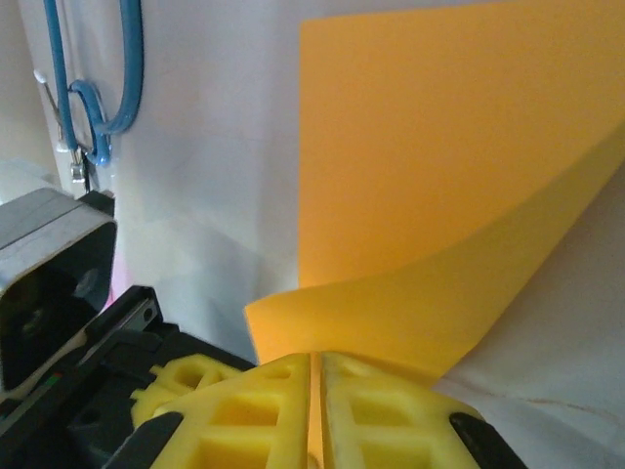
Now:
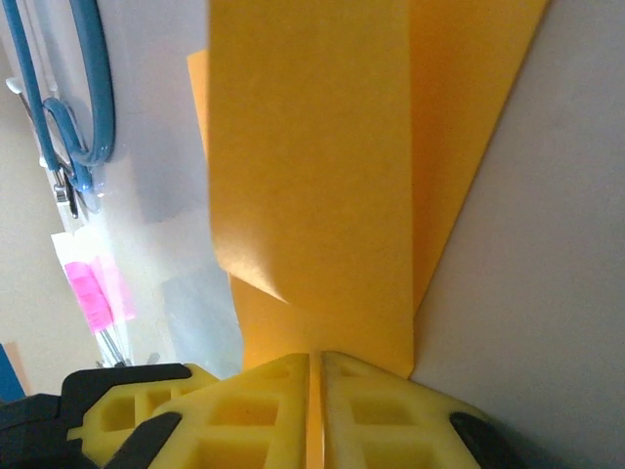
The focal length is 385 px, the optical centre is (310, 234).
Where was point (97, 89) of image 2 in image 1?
[130, 61]
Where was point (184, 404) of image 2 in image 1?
on the gripper
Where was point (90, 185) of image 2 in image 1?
[107, 158]
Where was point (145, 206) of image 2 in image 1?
[163, 164]
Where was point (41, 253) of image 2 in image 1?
hidden
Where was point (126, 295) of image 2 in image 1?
[131, 264]
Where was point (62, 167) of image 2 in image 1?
[79, 147]
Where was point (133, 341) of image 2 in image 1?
hidden
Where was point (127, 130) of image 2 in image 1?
[153, 97]
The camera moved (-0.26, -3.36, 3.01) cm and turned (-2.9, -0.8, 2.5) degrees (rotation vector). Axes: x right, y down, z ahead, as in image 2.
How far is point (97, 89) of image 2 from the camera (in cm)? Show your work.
Match in image 1: (130, 61)
Lens distortion: small
With the camera's turn undone = (130, 61) rotated by (2.9, 0.8, -2.5) degrees = (124, 46)
Parallax in y = 46 - 89 = -43 px
Pixels from centre = 46 - 234 = -188 px
Depth = (focal length * move down - pixels from centre * move ahead) / parallax = (385 * (-3.36) - (-188) * 3.01) / (-43) = (-1293.6 - (-565.88)) / (-43) = -727.72 / (-43) = 16.9 cm
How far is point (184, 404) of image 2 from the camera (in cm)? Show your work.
Match in image 1: it moves with the camera, so can't triangulate
Estimated depth ≈ 6.7 cm
